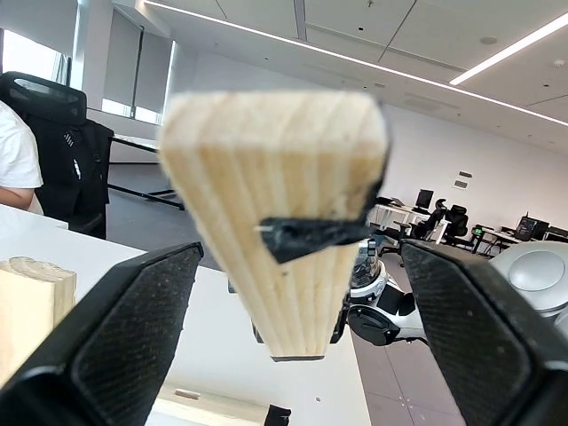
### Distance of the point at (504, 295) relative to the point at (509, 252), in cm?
30.9 cm

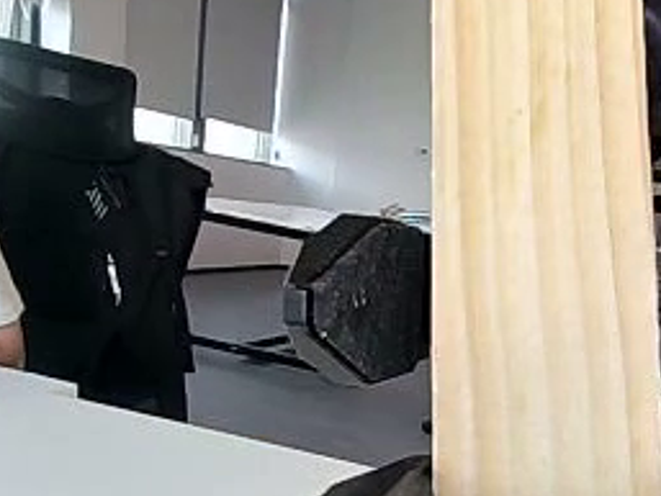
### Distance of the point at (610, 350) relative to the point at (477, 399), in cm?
1.8 cm

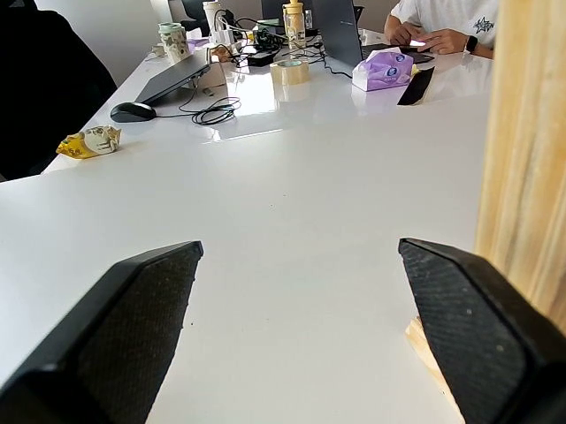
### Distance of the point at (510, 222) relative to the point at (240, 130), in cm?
56.9 cm

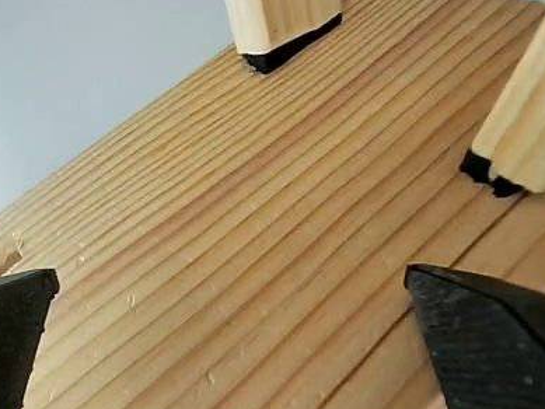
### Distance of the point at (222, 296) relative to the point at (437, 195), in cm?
6.7 cm

